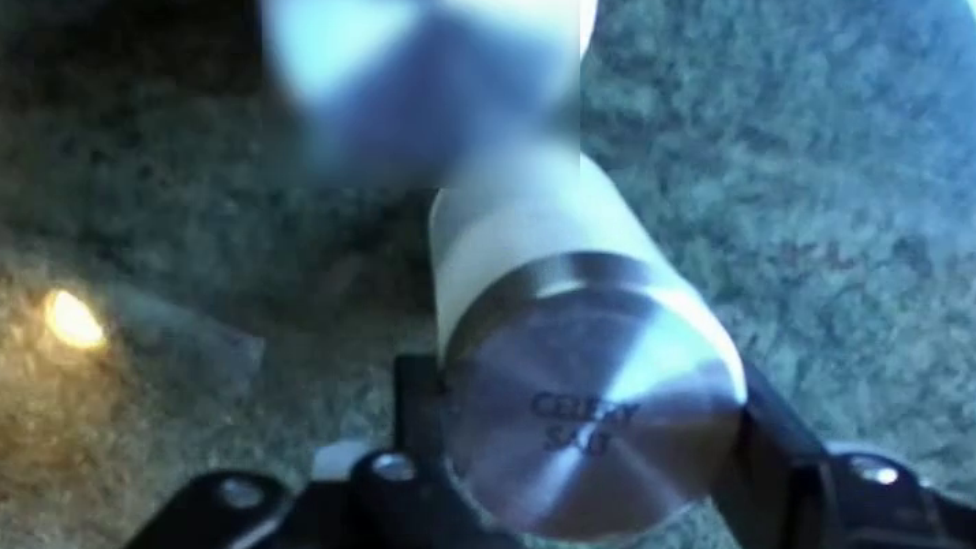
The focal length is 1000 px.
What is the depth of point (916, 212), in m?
0.243
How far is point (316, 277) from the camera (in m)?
0.237
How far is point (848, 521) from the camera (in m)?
0.111
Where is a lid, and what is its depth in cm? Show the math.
Location: (593, 363)
Edges: (451, 396), (744, 396)
Apparent size = 744 - 451 = 293 px
Real size ≈ 4.3 cm
Distance from the camera = focal length × real size / apparent size = 1000 × 4.3 / 293 = 14.7 cm
